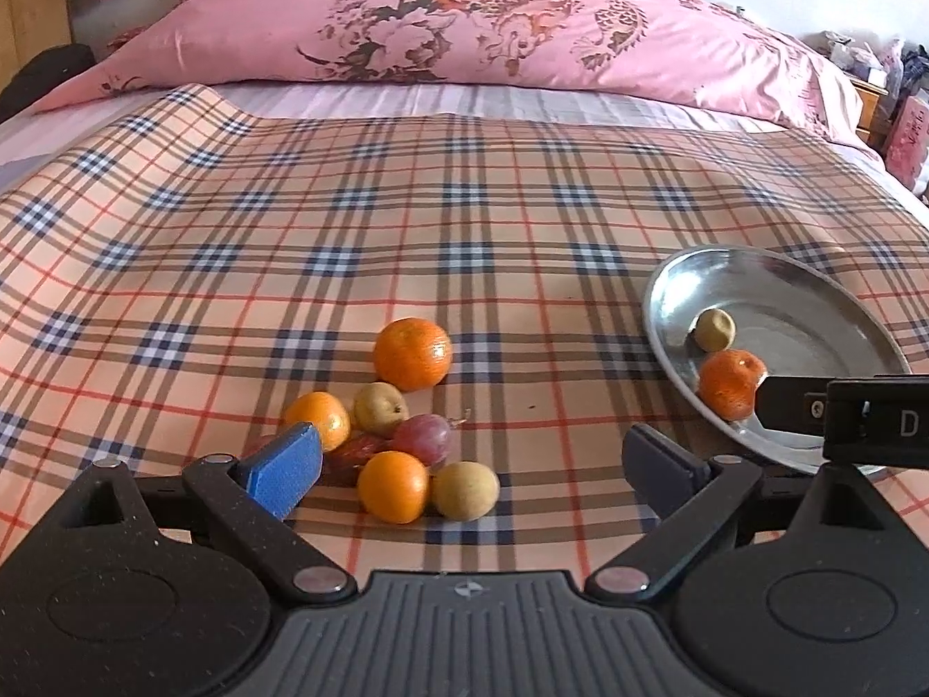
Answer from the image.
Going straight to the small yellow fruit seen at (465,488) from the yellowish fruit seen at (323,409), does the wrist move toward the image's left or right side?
right
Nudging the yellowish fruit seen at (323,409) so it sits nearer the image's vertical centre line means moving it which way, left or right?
right
